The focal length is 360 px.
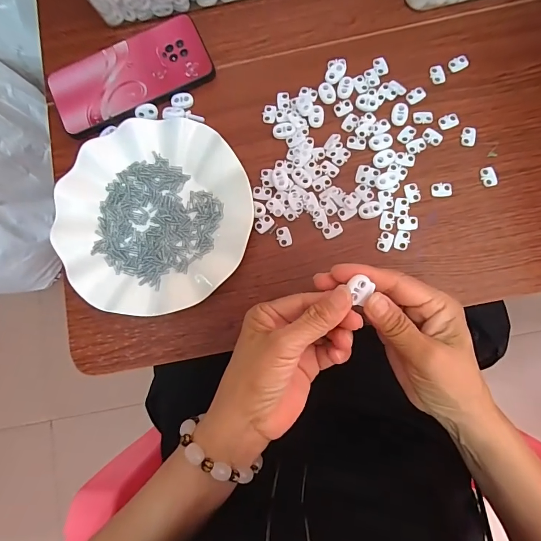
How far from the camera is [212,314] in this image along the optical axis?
338 millimetres

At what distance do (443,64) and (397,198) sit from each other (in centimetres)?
14.7

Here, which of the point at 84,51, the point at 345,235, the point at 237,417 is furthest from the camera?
the point at 84,51

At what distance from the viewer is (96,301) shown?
0.327 meters

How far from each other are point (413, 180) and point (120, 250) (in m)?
0.291

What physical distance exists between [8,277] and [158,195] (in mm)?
509

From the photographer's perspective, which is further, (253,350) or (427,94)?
(427,94)

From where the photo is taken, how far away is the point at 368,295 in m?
0.251

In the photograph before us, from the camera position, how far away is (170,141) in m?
0.350

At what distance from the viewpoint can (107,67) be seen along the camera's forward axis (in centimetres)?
37.1

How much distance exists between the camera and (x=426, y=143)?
34.5 cm

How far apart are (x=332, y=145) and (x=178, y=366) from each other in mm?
320

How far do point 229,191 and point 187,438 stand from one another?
0.211m

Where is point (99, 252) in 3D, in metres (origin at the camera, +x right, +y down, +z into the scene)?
(-0.163, -0.017, 0.344)

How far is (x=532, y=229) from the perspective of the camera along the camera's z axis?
330mm

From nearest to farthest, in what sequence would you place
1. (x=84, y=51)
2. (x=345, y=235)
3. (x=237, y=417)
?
1. (x=237, y=417)
2. (x=345, y=235)
3. (x=84, y=51)

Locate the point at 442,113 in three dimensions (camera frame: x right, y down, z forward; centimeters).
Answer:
(17.0, -15.5, 34.8)

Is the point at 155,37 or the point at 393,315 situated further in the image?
the point at 155,37

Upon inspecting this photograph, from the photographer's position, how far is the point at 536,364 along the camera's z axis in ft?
2.671

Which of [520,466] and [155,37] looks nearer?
[520,466]

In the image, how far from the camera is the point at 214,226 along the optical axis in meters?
0.342

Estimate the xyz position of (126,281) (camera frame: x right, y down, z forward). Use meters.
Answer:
(-0.135, 0.011, 0.338)

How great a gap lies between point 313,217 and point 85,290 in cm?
22.2
